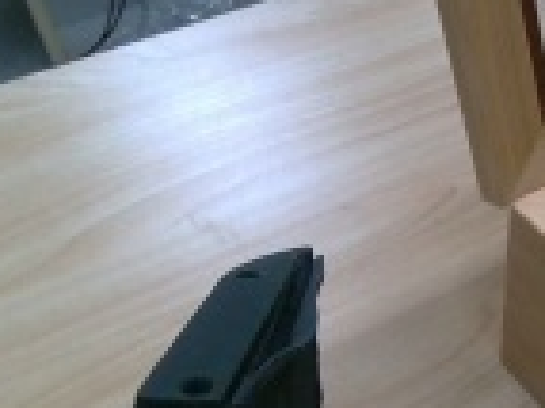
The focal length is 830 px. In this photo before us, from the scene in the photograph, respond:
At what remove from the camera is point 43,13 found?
165.6 centimetres

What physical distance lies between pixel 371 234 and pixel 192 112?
0.12 metres

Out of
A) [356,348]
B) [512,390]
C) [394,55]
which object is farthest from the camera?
[394,55]

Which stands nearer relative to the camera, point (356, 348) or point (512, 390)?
point (512, 390)

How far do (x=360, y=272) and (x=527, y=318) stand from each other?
0.279 ft

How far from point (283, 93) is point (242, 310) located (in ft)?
1.07

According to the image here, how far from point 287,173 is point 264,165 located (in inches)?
0.48

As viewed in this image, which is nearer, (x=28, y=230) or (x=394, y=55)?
(x=28, y=230)

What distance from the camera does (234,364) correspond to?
76 millimetres

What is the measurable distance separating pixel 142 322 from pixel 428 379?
107 mm

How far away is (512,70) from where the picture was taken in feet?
0.71

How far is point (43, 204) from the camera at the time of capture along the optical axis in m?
0.37

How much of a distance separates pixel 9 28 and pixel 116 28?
0.708ft

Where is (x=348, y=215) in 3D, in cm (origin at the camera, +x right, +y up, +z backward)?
(3.2, -0.5, -33.7)

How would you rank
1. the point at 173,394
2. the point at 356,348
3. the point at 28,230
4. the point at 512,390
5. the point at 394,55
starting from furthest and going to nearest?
the point at 394,55, the point at 28,230, the point at 356,348, the point at 512,390, the point at 173,394

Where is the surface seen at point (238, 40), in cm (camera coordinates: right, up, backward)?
(-1.5, 8.4, -44.8)

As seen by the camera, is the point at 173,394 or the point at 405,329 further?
the point at 405,329

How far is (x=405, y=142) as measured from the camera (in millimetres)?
365

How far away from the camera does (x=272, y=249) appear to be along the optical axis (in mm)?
331

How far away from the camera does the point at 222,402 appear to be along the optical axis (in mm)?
71

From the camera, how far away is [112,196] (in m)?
0.37

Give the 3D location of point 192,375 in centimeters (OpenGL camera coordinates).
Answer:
(-0.7, -1.5, -7.5)

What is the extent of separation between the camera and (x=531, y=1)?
0.21 metres
